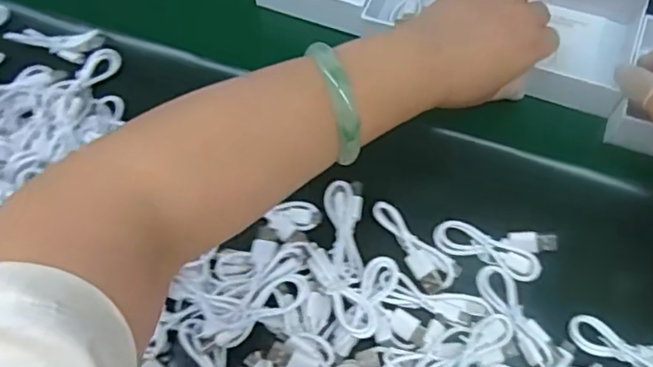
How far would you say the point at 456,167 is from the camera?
502 millimetres

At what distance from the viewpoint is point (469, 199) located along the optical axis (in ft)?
1.644

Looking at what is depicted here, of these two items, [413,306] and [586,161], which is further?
[586,161]

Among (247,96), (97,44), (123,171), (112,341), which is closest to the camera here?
(112,341)

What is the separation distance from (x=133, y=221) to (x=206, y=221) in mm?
40

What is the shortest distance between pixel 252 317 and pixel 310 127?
0.415 feet

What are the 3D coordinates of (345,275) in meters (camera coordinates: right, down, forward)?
(0.012, 0.059, 0.375)

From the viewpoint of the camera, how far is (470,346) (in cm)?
34.9

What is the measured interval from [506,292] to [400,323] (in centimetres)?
7.2

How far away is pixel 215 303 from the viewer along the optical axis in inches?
14.32

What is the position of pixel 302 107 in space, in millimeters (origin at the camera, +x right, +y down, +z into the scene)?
(-12, -39, 301)

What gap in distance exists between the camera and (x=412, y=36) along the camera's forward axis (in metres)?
0.349

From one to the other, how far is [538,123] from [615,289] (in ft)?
0.484

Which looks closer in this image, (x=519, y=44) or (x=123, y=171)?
(x=123, y=171)

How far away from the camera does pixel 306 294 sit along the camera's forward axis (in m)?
0.362

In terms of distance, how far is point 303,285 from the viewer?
14.24 inches

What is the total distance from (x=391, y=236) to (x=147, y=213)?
19.8 cm

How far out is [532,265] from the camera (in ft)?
1.252

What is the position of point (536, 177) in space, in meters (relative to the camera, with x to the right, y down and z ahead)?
(0.174, -0.005, 0.486)

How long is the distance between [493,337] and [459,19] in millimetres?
197

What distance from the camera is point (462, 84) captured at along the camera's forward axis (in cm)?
36.6

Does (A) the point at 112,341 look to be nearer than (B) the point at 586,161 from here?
Yes

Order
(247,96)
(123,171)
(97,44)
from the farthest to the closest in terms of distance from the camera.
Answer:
(97,44) > (247,96) > (123,171)
